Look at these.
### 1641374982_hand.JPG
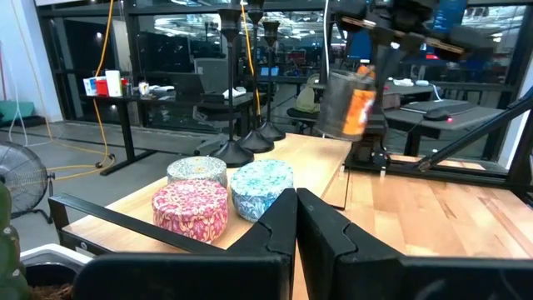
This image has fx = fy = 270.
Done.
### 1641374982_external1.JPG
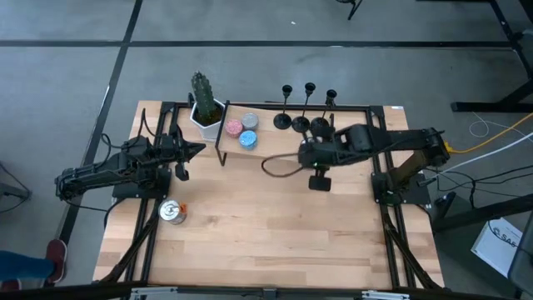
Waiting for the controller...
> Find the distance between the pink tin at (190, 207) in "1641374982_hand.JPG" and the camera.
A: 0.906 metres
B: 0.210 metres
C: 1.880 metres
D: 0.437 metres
B
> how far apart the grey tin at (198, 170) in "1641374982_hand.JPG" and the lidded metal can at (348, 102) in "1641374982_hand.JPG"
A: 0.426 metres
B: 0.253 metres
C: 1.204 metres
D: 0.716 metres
B
